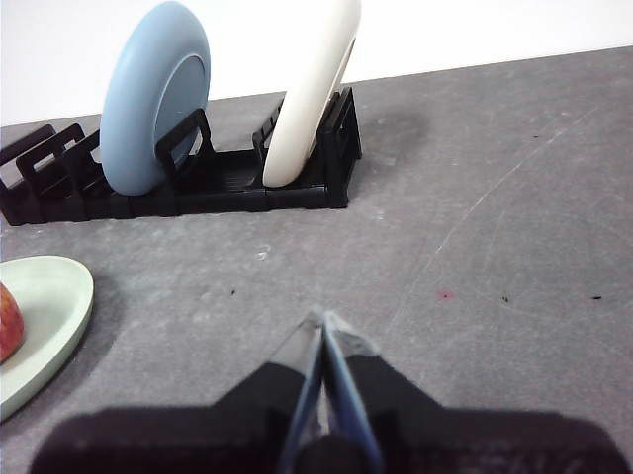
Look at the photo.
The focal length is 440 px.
additional distance the point at (464, 86) beyond the point at (491, 114): 9.2 centimeters
real distance the point at (540, 30) to the point at (616, 147): 33.1 centimeters
the point at (80, 23) observed depth: 78.9 centimeters
nearest pick (the point at (616, 147), the point at (540, 30)): the point at (616, 147)
the point at (230, 26) camera range: 74.0 centimeters
the point at (568, 350) z distance from camera: 24.4 centimeters
the point at (80, 23) distance from the point at (491, 114): 71.8 centimeters
Euclidean the point at (568, 350)–the point at (230, 26): 70.5 centimeters
